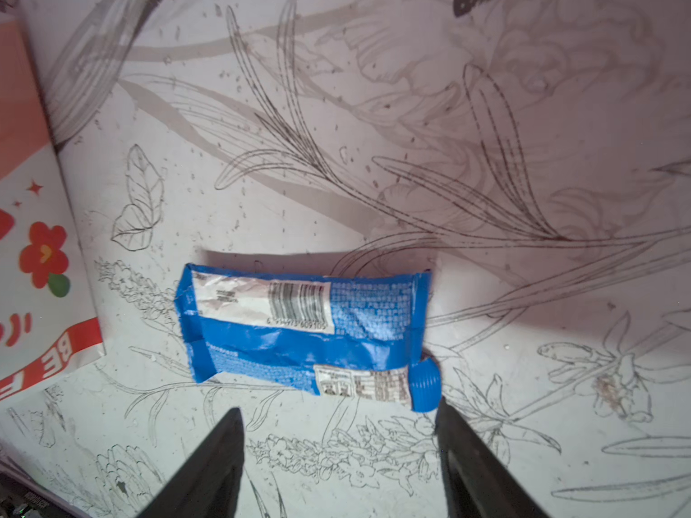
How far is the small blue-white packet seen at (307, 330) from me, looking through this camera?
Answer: 5.3 inches.
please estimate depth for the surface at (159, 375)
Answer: 8.4 inches.
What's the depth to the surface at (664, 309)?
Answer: 4.0 inches.
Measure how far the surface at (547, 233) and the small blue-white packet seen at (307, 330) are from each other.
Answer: 3.9 inches.
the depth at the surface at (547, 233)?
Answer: 4.2 inches.
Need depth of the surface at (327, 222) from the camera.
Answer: 5.3 inches.
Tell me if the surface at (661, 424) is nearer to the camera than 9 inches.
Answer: Yes.
